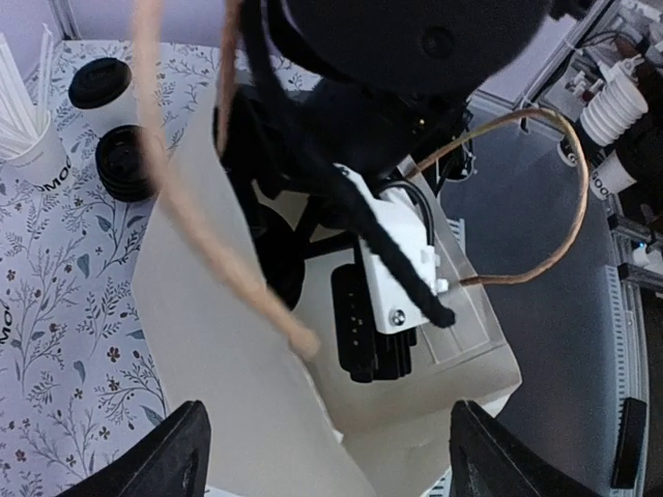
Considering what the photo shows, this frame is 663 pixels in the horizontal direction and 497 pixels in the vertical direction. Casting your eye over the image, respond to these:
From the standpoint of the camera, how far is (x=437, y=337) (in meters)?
0.186

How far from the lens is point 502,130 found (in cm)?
60.5

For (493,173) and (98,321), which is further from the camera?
(493,173)

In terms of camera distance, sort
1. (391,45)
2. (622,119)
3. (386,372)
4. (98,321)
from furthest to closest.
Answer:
1. (622,119)
2. (98,321)
3. (386,372)
4. (391,45)

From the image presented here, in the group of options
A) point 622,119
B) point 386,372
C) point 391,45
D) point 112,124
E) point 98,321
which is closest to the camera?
point 391,45

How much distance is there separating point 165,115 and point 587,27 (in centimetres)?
72.8

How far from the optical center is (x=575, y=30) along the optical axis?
0.440 m

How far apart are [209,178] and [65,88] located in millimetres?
592

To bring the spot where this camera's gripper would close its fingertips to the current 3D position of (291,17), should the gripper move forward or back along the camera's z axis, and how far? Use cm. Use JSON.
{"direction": "back", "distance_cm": 3.0}

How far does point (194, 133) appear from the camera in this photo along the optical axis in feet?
0.532

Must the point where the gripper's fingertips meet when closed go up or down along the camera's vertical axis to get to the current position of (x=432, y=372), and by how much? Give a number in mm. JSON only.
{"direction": "down", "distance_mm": 23}

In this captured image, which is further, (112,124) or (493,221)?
(493,221)

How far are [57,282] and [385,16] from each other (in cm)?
47.0

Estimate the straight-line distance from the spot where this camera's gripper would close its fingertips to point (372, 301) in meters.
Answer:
0.055

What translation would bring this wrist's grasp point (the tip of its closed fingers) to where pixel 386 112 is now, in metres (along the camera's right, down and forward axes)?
(0.024, -0.106, 0.044)

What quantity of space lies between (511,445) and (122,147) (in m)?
0.474

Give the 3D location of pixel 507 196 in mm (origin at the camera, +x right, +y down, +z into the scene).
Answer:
(297, -79, 534)

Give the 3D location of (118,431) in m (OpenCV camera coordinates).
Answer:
(-0.232, 0.207, 0.305)

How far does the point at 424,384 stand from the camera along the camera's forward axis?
0.193 meters

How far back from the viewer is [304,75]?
565 millimetres

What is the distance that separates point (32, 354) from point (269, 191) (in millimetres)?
409

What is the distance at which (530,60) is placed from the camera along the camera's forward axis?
0.538 m

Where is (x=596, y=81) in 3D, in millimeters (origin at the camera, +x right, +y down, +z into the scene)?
(630, -382, 606)

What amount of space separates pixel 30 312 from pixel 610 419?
86.7 cm

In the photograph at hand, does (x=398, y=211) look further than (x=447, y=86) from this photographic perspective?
Yes

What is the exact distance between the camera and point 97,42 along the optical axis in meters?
0.535

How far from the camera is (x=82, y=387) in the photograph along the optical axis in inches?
12.36
